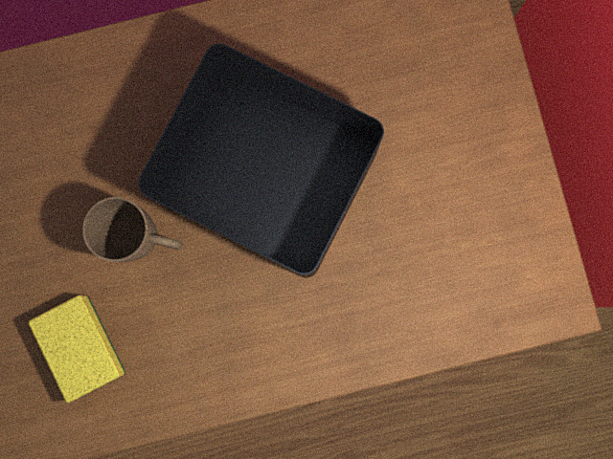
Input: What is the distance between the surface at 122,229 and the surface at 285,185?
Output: about 22 centimetres
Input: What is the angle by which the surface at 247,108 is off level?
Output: about 0 deg
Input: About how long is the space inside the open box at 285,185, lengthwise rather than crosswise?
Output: about 22 centimetres
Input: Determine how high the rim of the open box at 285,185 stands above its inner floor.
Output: about 12 centimetres
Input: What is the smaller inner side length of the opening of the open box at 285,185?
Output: about 19 centimetres
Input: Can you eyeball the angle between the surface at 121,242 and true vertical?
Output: about 90 deg
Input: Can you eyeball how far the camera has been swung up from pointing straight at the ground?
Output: about 5 deg
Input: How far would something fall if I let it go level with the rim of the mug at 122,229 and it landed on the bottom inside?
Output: about 9 centimetres
